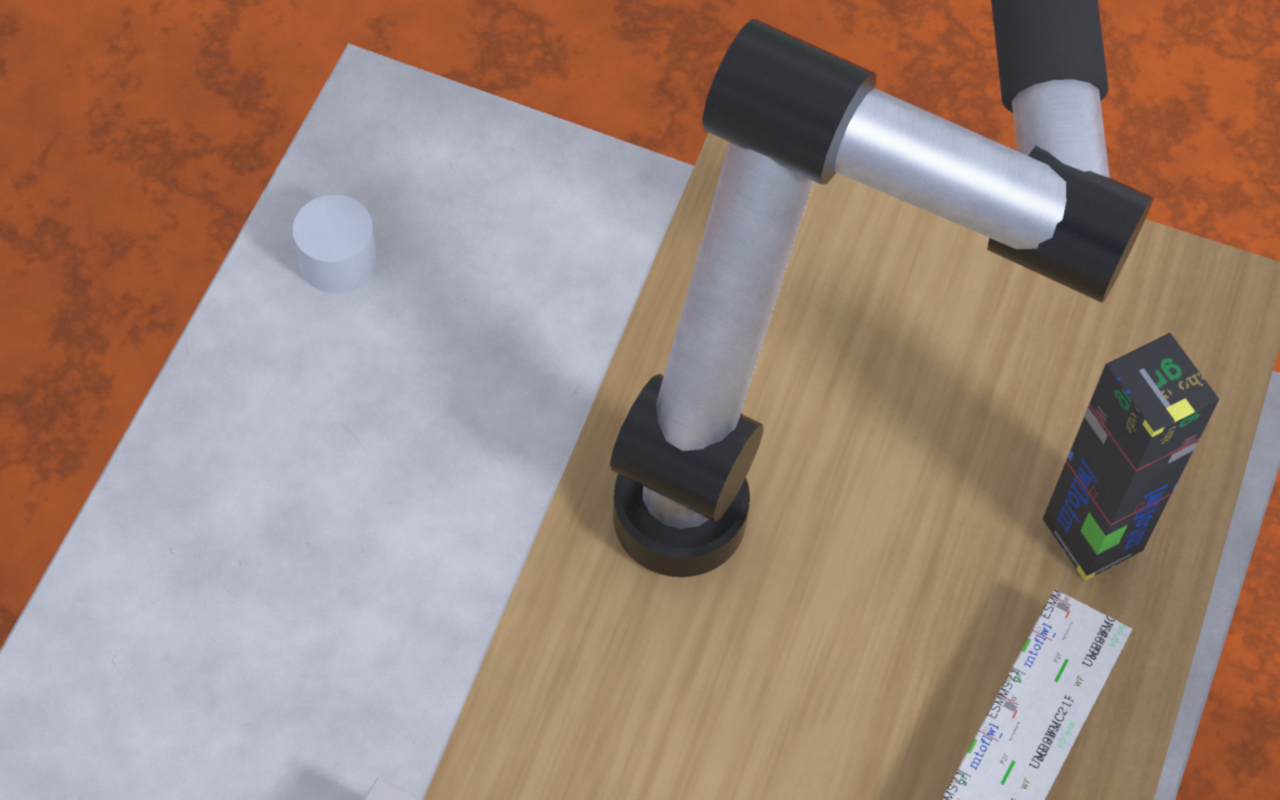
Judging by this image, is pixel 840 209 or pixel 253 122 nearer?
pixel 840 209

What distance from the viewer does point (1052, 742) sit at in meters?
1.325

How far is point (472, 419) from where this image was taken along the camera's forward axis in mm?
1450

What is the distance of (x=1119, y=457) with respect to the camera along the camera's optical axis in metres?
1.298

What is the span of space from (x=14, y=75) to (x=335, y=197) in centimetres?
126.8

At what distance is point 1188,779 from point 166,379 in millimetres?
1209

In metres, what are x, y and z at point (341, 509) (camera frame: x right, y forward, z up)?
(-0.173, 1.420, -0.063)

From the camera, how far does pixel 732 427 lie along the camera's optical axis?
131.3 centimetres

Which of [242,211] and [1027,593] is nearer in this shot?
[1027,593]

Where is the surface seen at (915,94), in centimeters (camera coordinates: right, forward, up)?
(29.8, 265.2, 33.0)

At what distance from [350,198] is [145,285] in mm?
1084

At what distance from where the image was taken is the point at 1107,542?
4.493ft

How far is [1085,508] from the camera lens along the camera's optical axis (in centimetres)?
136.6

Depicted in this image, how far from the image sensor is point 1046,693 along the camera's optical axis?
1.338 meters

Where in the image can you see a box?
(1128, 455)

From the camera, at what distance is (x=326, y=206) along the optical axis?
1.475 m

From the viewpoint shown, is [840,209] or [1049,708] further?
[840,209]

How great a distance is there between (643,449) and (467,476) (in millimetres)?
154
